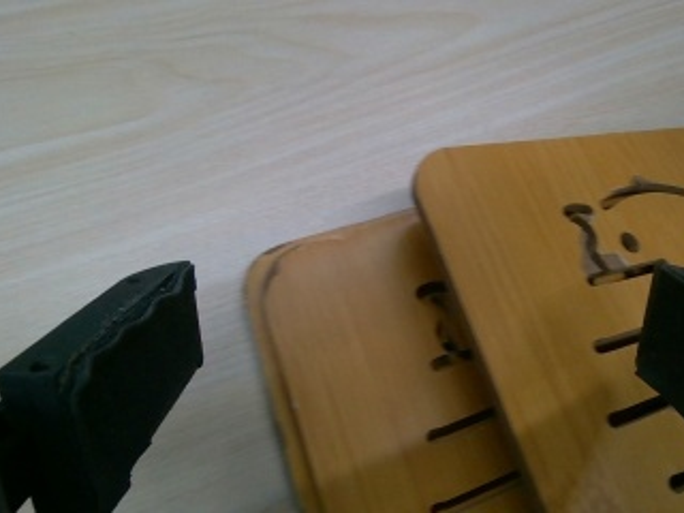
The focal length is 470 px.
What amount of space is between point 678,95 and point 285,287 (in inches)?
6.56

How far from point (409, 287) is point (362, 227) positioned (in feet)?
0.075

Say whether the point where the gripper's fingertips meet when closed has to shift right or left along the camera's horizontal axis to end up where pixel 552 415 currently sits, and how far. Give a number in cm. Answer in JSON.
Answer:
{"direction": "right", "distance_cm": 2.6}

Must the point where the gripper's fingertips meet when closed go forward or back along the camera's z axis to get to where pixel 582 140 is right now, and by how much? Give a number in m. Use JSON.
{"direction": "forward", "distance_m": 0.021}

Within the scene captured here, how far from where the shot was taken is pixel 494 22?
181 mm

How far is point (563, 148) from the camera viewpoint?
5.12 inches

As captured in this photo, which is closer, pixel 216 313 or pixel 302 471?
pixel 302 471

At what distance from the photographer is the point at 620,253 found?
0.117 m

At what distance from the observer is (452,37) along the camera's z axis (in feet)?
0.581

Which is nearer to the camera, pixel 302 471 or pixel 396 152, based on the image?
pixel 302 471

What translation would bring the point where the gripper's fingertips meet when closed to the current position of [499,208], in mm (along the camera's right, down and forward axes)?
(22, -20, 3)

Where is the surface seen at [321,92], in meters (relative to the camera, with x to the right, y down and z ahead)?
(-0.007, -0.058, 0.164)

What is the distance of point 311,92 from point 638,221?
0.112 meters

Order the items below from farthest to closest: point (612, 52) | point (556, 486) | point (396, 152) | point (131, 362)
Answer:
point (612, 52) > point (396, 152) > point (556, 486) > point (131, 362)

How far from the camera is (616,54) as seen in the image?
176 mm

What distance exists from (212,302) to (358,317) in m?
0.042

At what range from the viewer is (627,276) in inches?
4.52

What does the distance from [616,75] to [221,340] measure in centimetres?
17.3

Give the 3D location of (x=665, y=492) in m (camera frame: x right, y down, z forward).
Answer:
(0.068, 0.049, 0.091)

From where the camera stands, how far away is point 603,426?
0.311 ft

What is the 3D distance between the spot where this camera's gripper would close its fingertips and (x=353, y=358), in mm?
23

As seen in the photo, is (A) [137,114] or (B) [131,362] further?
(A) [137,114]

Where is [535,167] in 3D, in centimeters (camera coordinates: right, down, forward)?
(5.3, -2.5, 12.4)

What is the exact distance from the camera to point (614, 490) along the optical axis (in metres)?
0.090

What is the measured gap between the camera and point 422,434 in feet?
0.356

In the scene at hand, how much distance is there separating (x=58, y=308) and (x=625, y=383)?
145 millimetres

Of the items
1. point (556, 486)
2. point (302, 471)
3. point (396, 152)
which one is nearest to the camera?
point (556, 486)
